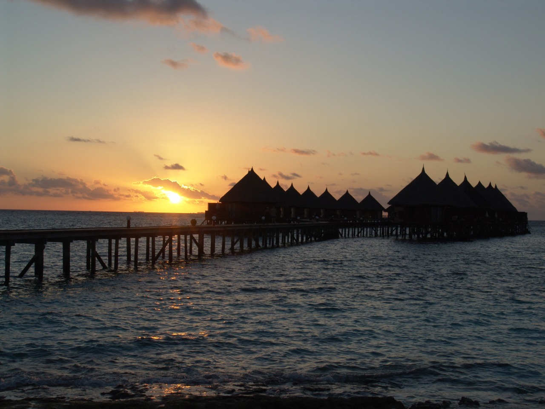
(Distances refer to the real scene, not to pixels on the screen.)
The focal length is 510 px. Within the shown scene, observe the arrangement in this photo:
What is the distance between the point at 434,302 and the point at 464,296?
2373 millimetres

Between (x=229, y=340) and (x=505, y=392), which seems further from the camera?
(x=229, y=340)

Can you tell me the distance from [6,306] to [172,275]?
925 centimetres

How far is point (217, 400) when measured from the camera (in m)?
7.90

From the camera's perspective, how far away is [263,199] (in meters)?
53.8

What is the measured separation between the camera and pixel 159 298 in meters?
17.6

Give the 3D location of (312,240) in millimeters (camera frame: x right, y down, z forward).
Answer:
(4690, 4243, 59562)

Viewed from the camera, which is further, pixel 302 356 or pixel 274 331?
pixel 274 331

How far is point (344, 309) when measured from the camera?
648 inches

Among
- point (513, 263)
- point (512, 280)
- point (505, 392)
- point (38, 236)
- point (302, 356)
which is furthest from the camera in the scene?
point (513, 263)

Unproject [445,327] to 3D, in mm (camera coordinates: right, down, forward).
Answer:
(4812, 3435, 14242)

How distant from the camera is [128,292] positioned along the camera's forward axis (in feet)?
61.3

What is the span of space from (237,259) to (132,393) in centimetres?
2500

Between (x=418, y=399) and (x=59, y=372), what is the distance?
661 centimetres

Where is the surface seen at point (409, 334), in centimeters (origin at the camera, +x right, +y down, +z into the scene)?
(359, 339, 1338)

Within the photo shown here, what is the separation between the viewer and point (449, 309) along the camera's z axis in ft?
55.9

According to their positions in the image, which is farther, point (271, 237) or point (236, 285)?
point (271, 237)

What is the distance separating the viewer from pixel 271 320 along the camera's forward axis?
1450cm

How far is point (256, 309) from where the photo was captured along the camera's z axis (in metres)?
16.1

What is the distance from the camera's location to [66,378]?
9.32 meters

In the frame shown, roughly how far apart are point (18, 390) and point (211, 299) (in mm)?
9548

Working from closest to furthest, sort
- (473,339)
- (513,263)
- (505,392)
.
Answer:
(505,392), (473,339), (513,263)

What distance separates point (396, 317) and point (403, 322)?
0.71 meters
